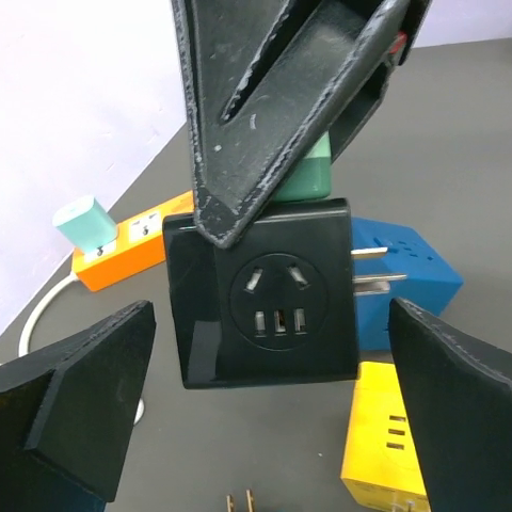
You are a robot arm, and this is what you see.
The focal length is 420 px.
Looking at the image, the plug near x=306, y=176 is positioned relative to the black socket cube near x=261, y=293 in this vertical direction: up.
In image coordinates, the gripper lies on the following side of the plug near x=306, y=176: left.
